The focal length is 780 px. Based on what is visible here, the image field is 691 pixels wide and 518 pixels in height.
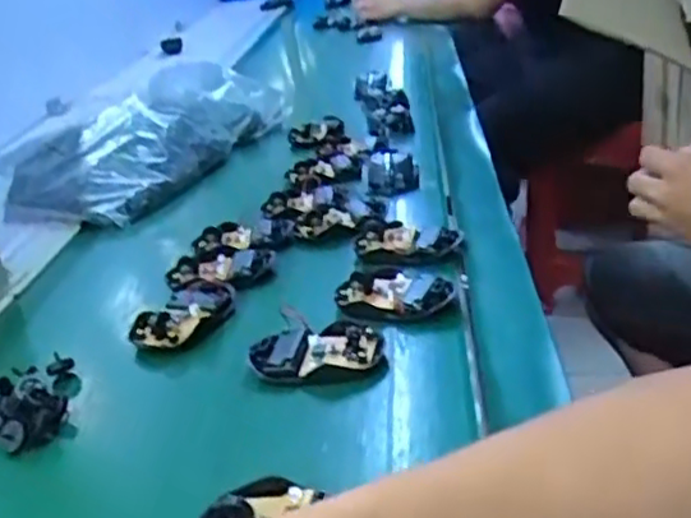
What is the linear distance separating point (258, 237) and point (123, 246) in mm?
212

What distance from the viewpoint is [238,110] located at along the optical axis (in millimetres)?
1081

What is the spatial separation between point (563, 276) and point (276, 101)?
1.146m

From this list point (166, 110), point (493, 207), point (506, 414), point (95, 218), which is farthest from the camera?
point (166, 110)

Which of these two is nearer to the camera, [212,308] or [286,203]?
[212,308]

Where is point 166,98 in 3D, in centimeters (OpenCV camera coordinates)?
(-23.2, -20.8, 103.1)

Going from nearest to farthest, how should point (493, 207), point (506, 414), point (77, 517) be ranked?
1. point (506, 414)
2. point (77, 517)
3. point (493, 207)

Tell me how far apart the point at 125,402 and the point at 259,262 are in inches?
6.80

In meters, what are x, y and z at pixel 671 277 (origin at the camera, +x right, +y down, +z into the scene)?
(0.374, 0.021, 0.884)

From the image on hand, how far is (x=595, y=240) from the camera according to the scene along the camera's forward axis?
7.231 ft

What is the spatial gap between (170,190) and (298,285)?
330 millimetres

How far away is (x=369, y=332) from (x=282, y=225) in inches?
9.32

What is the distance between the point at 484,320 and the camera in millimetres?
579

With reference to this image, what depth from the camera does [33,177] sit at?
38.04 inches

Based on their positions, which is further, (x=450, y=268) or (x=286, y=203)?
(x=286, y=203)

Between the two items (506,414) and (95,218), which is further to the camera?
(95,218)

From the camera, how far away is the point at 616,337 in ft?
3.233

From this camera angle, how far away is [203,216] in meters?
1.005

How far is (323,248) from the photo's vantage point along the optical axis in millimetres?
720

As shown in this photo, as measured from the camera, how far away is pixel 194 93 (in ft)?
3.405

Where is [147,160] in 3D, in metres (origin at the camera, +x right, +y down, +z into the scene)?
(-0.235, -0.118, 0.946)

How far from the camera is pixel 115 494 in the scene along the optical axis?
570mm

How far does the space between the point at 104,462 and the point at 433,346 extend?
0.253 m
